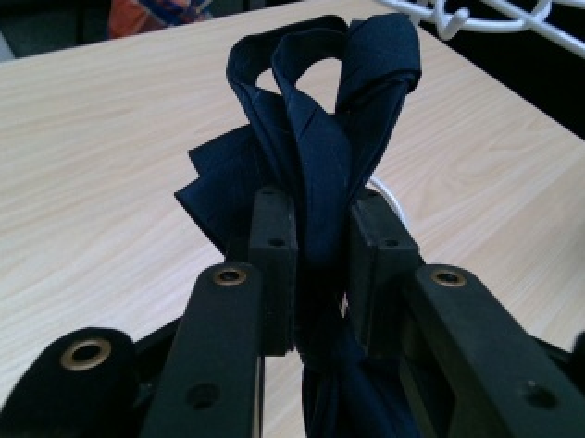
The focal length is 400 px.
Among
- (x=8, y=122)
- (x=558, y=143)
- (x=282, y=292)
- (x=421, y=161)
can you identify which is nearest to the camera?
(x=282, y=292)

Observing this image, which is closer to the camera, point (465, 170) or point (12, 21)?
point (465, 170)

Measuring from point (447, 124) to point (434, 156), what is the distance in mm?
65

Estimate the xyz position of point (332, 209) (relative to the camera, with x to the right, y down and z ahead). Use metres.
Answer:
(0.010, -0.002, 0.101)

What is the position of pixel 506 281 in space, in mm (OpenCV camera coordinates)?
(185, 55, 348)

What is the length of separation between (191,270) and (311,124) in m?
0.217

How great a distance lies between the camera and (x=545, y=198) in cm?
42.9

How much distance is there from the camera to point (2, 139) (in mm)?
329

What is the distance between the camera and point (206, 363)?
0.056 metres

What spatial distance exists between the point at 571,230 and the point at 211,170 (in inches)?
16.52

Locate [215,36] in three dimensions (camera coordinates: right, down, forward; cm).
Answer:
(-9.4, -22.3, 48.6)

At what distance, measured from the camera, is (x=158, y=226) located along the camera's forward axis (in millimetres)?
311

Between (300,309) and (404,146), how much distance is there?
363mm

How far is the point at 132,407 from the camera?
6.2cm

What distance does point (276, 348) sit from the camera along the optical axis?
0.086 m

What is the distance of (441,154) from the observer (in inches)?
17.16

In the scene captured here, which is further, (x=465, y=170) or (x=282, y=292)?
(x=465, y=170)

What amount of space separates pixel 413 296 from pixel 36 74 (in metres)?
0.437

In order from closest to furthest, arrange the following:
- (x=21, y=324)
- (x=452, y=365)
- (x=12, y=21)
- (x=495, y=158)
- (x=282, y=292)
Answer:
1. (x=452, y=365)
2. (x=282, y=292)
3. (x=21, y=324)
4. (x=495, y=158)
5. (x=12, y=21)

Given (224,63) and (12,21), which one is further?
(12,21)

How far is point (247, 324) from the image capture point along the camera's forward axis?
0.208ft

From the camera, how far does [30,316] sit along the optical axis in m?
0.251

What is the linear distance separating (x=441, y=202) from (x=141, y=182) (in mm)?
277
